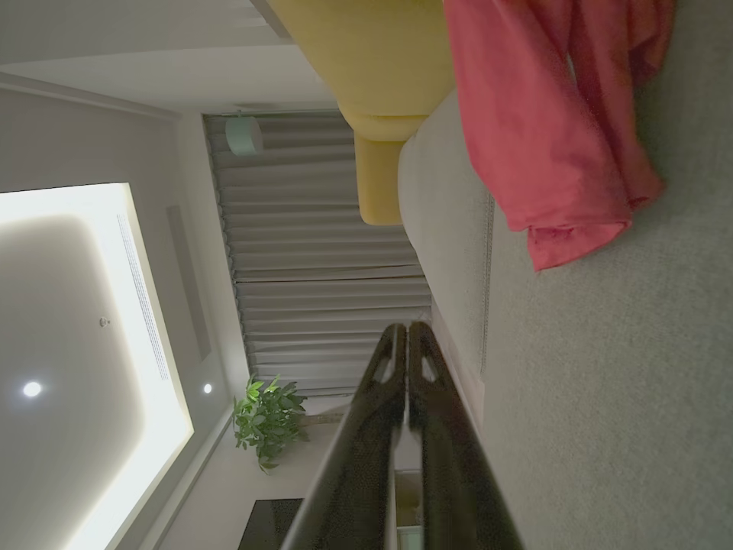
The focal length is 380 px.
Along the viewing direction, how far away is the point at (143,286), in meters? That's 2.881 m.
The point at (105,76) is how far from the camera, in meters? Around 2.086 m.
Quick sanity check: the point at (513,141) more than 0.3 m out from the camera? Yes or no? No
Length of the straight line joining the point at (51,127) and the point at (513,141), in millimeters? ~2914 mm
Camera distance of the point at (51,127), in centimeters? About 230.8 cm.
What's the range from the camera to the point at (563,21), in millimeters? Roughly 142 mm from the viewpoint.
